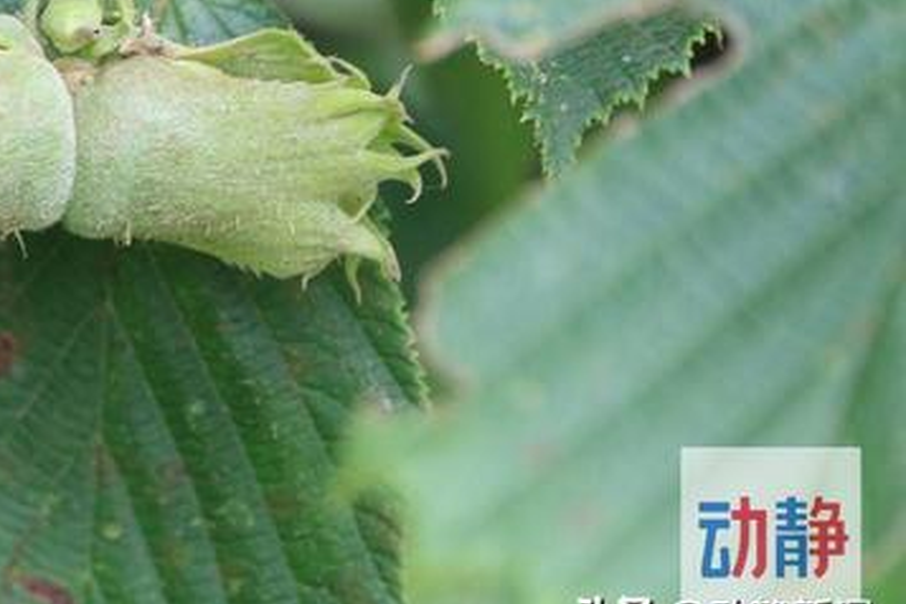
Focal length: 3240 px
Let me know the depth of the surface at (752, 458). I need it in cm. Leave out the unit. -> 21.5
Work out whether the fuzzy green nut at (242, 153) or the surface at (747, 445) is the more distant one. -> fuzzy green nut at (242, 153)
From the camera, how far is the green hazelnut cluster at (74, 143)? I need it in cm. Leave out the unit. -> 24.9
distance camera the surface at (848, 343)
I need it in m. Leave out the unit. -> 0.217
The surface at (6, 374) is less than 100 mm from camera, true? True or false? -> False.
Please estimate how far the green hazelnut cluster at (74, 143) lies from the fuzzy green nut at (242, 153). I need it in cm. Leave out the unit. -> 1.3
